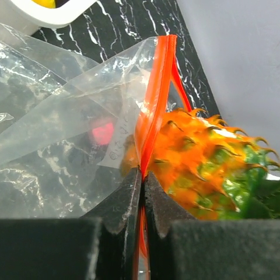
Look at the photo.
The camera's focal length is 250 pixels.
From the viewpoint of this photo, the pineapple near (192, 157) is 7 inches away.
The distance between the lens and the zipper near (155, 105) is 5 inches.
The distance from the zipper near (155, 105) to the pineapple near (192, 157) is 2 inches.
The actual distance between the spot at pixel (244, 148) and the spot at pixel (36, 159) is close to 11 inches.
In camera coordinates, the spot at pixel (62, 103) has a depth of 14 inches.
